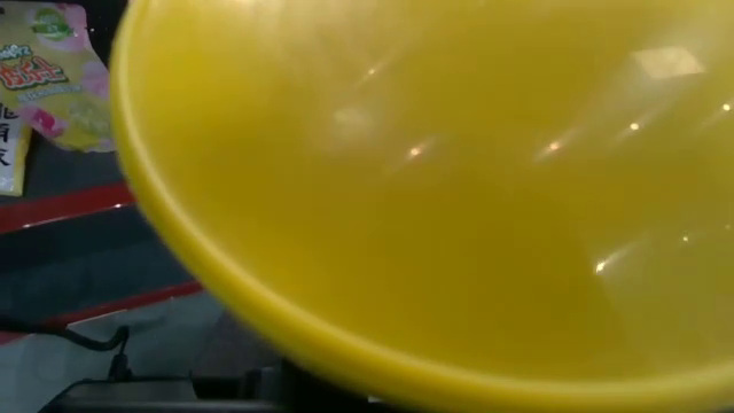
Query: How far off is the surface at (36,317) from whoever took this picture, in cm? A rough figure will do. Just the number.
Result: 84
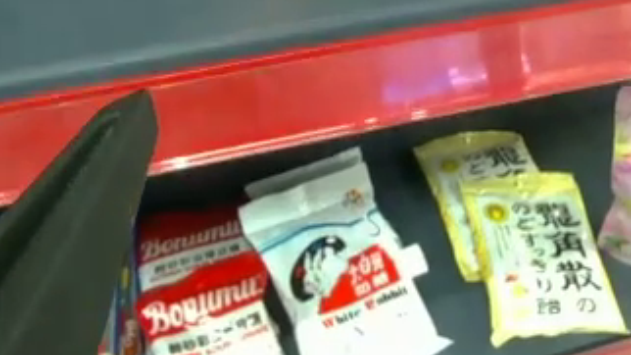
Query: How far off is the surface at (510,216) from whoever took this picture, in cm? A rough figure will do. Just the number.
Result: 67
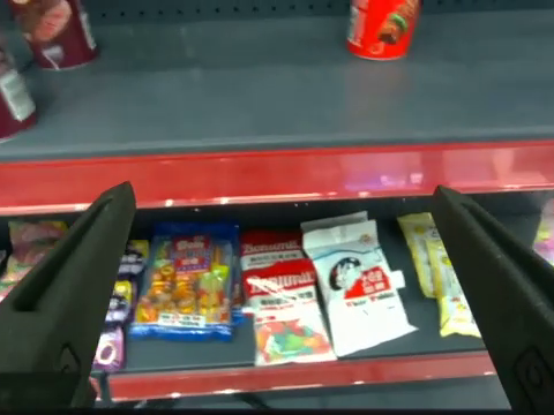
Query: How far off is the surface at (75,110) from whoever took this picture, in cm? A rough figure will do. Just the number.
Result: 33
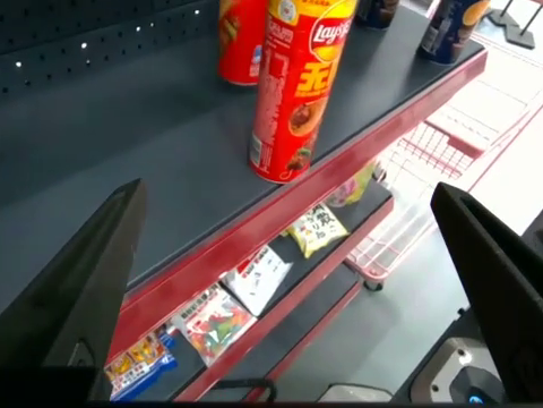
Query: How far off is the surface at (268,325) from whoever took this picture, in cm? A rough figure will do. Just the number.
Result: 75
